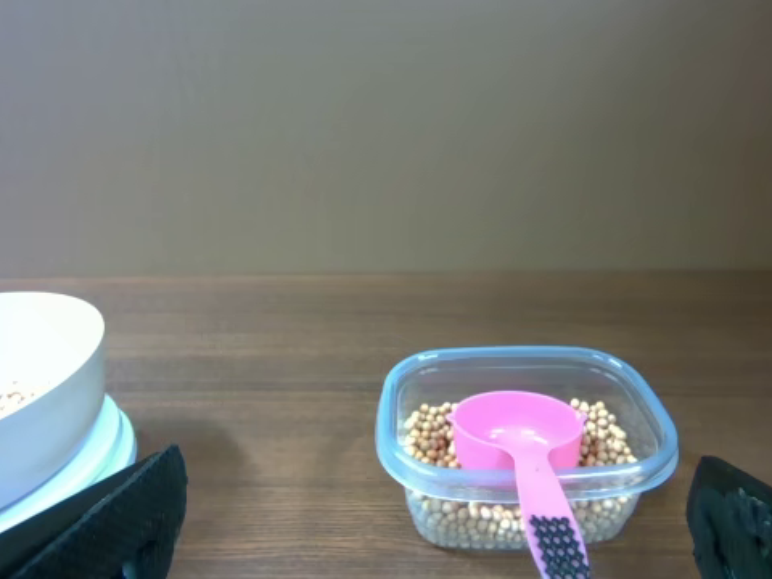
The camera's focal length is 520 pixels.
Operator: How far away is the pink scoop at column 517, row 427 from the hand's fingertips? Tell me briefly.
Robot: About 24 cm straight-line.
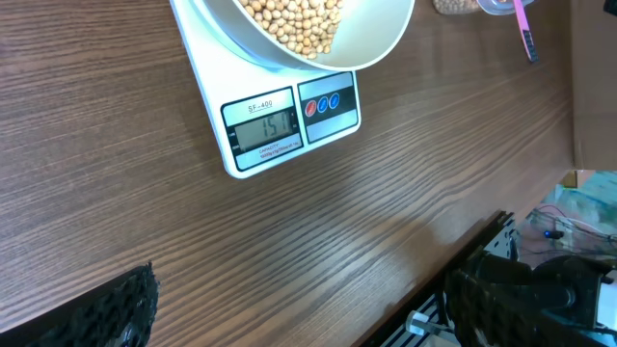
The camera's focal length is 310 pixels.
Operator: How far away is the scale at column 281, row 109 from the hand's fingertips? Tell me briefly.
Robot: About 19 cm straight-line.
